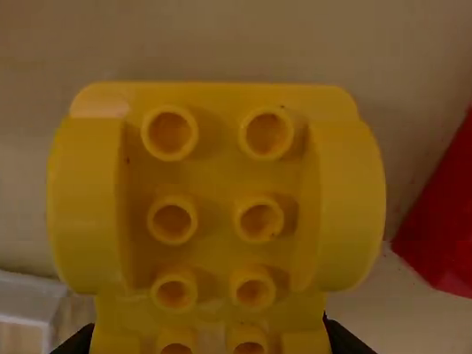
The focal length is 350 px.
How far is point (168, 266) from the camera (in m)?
0.07
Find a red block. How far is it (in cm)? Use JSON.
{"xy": [441, 236], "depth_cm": 8.0}
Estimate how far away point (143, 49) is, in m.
0.07
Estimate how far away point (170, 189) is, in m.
0.06
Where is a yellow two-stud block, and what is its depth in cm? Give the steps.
Position in the image: (212, 205)
Edges: (54, 253), (376, 253)
Span in the image = 376 − 54 = 322 px
Physical span ≈ 5.5 cm
Depth = focal length × physical span ÷ span in the image = 350 × 5.5 ÷ 322 = 6.0 cm
